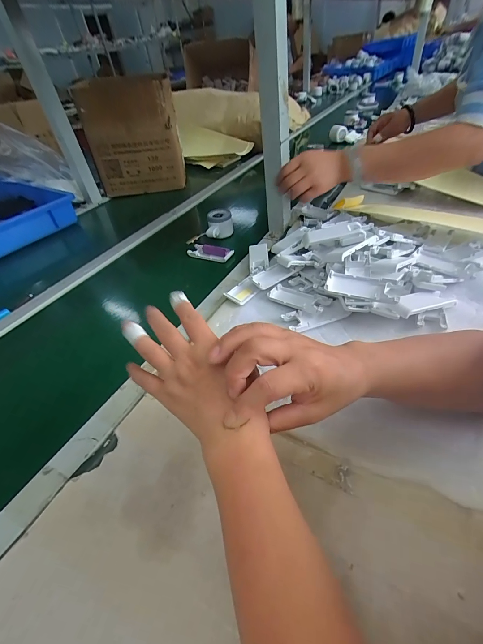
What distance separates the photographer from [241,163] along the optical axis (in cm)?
117.9

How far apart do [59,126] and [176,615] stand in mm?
1104

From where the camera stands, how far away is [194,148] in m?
1.310

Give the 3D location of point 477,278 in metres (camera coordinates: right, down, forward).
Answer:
(0.370, -0.069, 0.480)

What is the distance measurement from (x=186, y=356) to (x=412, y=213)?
636mm

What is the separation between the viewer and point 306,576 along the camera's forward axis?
0.190 m

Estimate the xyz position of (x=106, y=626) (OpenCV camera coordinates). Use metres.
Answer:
(-0.113, 0.254, 0.255)

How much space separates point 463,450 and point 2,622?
1.507 feet

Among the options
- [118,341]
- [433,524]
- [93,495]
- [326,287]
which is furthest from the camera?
[118,341]

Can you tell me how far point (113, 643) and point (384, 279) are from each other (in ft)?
1.613

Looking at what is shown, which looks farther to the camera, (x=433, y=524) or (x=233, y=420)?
(x=433, y=524)

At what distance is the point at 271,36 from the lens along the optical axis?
49.2 cm

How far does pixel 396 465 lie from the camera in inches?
12.43

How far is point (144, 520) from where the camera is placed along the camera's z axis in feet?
1.000

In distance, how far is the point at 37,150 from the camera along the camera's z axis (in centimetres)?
95.8

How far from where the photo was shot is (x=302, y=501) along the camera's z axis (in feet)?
0.997

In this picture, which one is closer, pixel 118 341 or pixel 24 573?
pixel 24 573

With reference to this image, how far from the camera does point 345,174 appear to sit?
22.59 inches

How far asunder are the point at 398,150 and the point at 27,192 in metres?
1.106

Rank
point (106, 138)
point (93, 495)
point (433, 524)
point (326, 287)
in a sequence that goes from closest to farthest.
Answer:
point (433, 524), point (93, 495), point (326, 287), point (106, 138)

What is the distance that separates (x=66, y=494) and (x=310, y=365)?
30.4cm

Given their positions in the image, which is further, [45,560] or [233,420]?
[45,560]

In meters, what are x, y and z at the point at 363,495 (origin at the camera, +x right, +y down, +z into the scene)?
(0.121, 0.172, 0.302)
